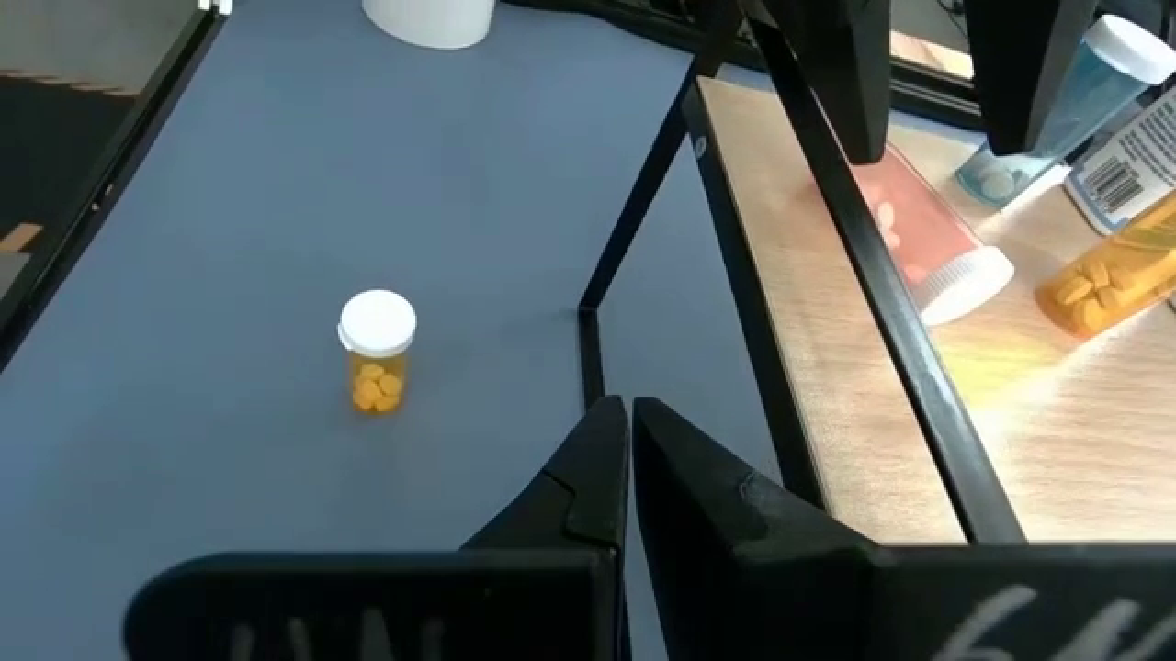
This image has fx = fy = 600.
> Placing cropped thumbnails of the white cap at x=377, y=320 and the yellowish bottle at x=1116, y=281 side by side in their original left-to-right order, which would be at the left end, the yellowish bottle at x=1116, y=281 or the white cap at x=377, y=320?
the white cap
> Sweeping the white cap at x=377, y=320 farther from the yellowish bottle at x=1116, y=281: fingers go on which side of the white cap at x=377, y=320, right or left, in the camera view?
right
